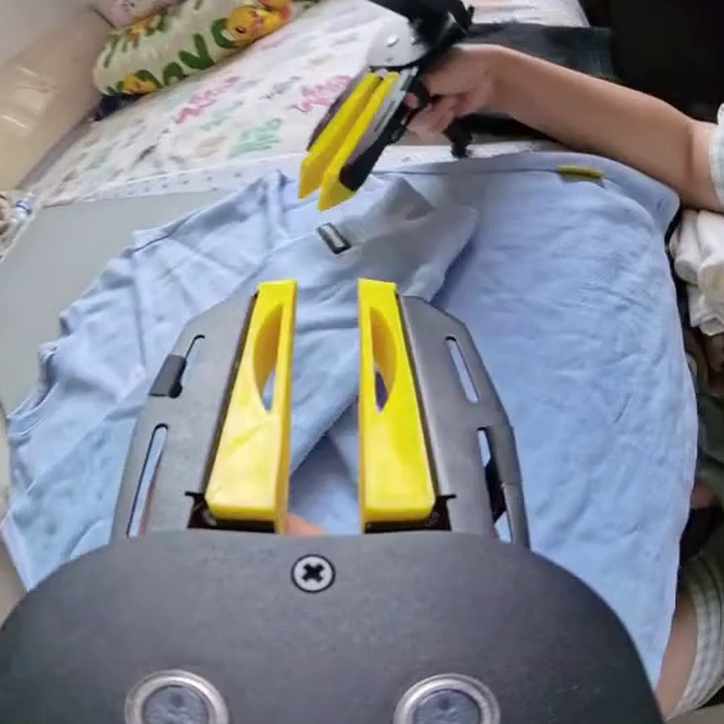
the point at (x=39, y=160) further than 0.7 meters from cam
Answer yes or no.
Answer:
yes
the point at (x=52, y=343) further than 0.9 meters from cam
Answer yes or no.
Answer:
no
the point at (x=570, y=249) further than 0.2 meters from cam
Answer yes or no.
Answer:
yes
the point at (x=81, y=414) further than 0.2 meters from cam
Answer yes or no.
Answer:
yes
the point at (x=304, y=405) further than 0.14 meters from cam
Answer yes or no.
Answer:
yes
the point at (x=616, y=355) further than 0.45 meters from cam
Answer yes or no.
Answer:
no
